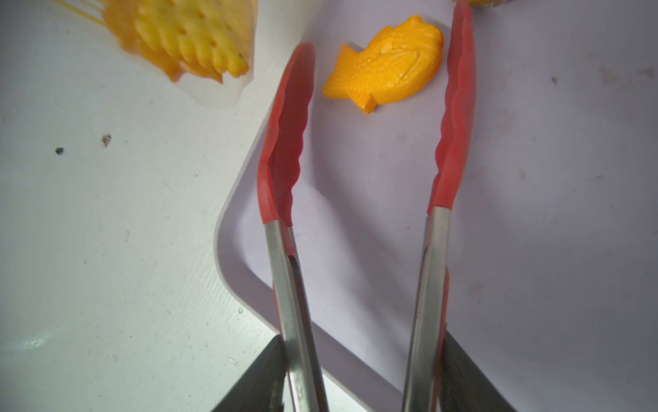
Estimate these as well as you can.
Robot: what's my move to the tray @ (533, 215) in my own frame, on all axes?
right: 9.1cm, then up: 3.6cm, then forward: 4.1cm
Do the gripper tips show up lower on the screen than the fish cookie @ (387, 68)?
yes
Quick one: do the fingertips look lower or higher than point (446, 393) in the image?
higher
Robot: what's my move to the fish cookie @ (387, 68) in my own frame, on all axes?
right: 1.9cm, then up: 9.7cm, then forward: 7.5cm
